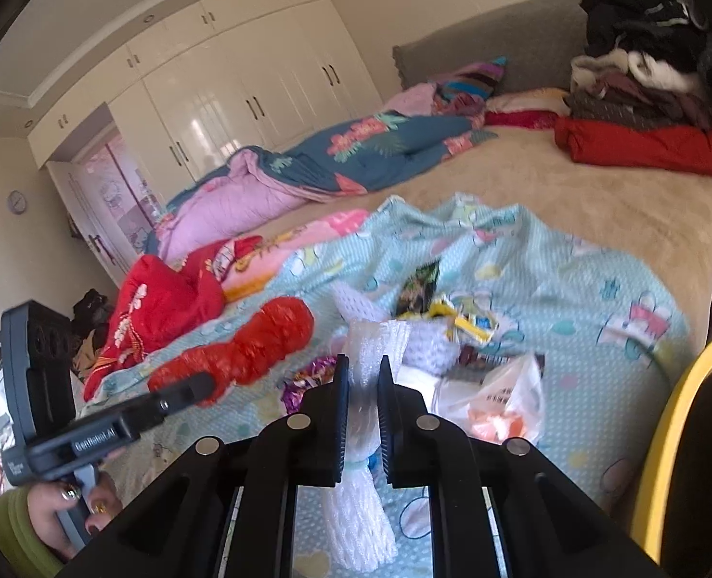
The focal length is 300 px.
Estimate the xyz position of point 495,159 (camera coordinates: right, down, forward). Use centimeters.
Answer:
(39.0, -36.6, 70.7)

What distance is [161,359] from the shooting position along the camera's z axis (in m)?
0.491

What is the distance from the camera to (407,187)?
77.5 centimetres

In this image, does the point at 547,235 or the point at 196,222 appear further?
the point at 196,222

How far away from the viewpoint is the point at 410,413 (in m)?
0.079

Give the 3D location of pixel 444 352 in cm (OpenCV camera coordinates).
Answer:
(6.9, 5.0, 22.2)

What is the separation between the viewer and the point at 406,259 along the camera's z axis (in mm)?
432

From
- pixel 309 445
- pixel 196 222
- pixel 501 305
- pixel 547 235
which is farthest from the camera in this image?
pixel 196 222

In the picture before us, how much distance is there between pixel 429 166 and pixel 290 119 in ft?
7.075

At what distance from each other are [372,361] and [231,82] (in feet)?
9.617

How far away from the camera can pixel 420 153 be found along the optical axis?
2.772 ft

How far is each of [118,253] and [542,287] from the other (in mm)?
3593

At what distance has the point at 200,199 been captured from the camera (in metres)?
1.088

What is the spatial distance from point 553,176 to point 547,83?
3.049ft

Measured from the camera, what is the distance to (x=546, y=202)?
434 millimetres

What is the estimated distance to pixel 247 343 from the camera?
188 millimetres

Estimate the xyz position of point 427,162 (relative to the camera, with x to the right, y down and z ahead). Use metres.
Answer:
(0.220, -0.392, 0.836)

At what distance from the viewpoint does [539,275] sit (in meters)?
0.282

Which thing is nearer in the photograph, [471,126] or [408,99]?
[471,126]

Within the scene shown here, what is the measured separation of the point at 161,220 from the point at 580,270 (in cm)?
137.4

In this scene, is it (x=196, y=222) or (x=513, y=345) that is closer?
(x=513, y=345)

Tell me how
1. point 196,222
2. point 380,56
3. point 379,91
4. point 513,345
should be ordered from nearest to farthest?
point 513,345 < point 196,222 < point 380,56 < point 379,91
